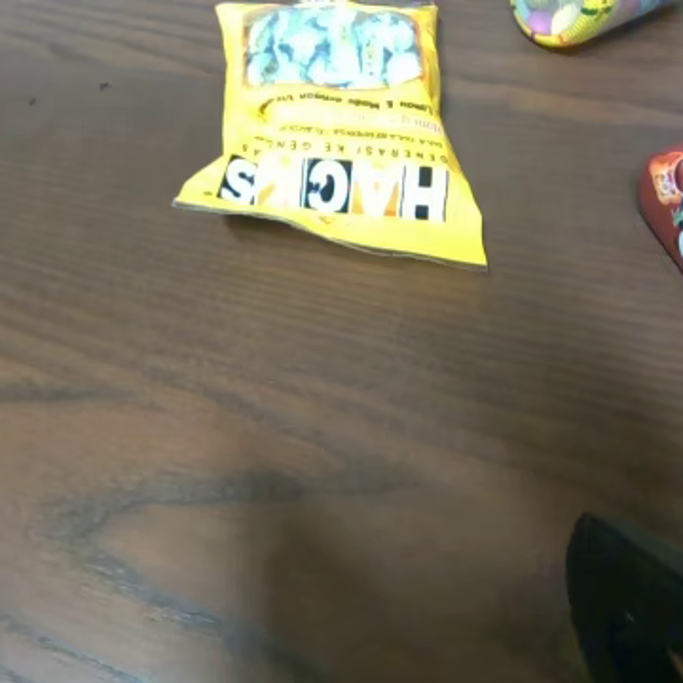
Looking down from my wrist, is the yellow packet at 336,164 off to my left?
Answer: No
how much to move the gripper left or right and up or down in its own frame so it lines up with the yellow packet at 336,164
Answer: Right: 0.028m and up: 0.035m
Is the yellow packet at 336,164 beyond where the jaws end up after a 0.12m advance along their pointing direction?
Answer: Yes
